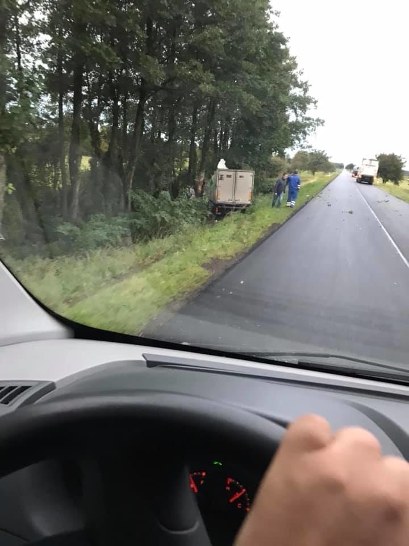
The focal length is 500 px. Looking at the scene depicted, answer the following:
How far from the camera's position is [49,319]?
3.59 metres

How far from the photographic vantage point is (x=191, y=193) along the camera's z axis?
7.66m

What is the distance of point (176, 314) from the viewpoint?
4371 millimetres

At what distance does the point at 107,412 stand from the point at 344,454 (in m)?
0.89

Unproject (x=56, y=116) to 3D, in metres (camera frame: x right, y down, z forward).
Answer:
(-1.92, -2.03, 6.54)

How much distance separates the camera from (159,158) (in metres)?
7.09

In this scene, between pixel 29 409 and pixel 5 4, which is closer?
pixel 29 409

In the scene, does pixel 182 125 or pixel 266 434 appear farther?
pixel 182 125

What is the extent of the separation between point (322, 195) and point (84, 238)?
28.9ft

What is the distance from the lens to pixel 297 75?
5.09 metres

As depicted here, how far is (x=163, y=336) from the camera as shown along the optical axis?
357 centimetres

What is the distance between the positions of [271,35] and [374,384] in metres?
3.73

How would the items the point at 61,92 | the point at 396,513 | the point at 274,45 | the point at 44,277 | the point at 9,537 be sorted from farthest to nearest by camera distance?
the point at 61,92, the point at 274,45, the point at 44,277, the point at 9,537, the point at 396,513

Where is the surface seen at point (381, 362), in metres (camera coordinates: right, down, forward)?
(1.06, 0.54, 3.02)

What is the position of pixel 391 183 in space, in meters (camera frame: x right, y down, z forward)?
(3.02, -1.43, 8.13)

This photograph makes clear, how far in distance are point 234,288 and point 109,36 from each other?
3226mm

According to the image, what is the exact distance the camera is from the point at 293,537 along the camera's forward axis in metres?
0.79

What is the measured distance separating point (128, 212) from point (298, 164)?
8.12 feet

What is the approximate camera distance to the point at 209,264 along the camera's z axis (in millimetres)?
7176

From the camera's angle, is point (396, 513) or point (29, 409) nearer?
point (396, 513)

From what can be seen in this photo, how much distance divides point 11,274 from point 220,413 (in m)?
2.39

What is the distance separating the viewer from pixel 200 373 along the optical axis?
2.70 metres

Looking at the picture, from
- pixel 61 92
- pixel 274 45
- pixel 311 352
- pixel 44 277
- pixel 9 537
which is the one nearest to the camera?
pixel 9 537
